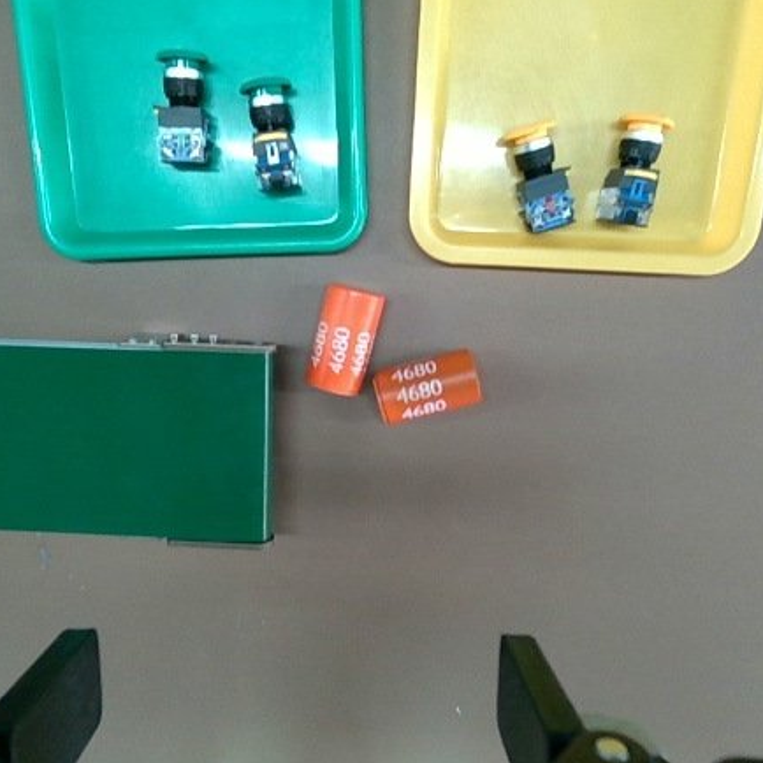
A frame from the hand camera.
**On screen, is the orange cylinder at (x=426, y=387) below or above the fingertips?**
above

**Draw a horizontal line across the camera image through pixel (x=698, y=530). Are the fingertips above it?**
no

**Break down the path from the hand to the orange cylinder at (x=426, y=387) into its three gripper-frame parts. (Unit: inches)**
2.9 inches to the right, then 1.1 inches up, then 14.8 inches forward

